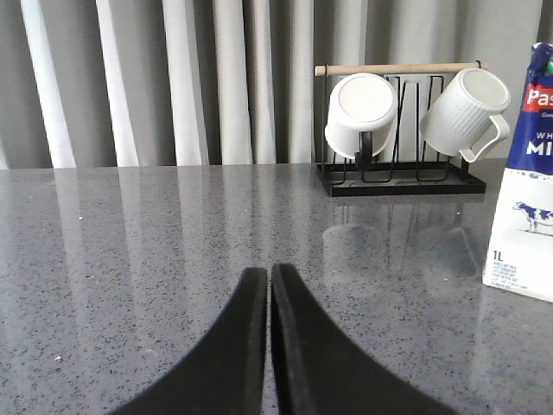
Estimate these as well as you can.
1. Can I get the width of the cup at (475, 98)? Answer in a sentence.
That'd be about 0.097 m.
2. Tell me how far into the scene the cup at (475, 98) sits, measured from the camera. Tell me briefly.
Looks like 0.542 m.
